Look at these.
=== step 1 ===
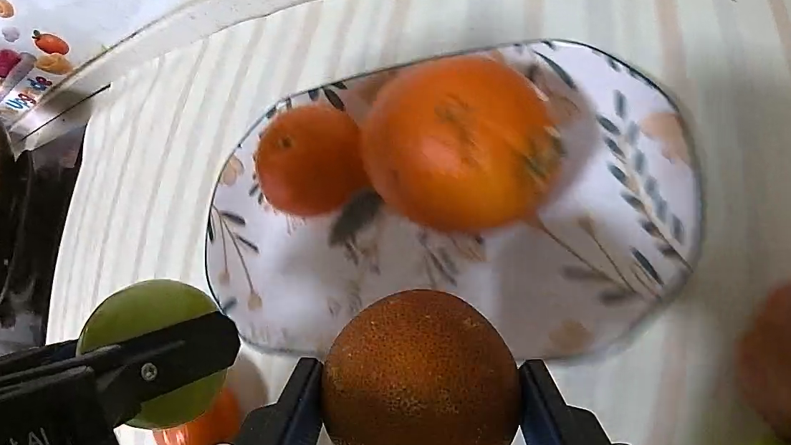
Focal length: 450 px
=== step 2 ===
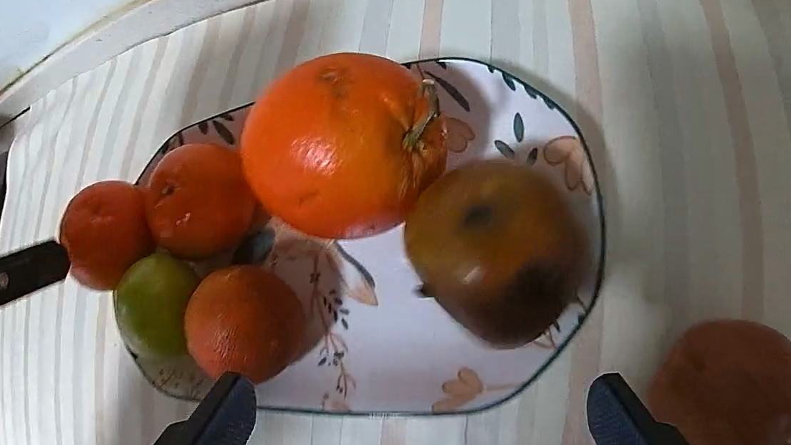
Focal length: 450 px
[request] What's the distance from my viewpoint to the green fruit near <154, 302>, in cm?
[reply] 18.1cm
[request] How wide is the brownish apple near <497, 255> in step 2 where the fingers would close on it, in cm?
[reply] 6.0cm
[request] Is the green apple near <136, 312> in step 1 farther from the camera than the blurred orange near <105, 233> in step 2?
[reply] no
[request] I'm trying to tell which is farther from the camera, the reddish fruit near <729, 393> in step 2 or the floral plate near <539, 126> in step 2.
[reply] the floral plate
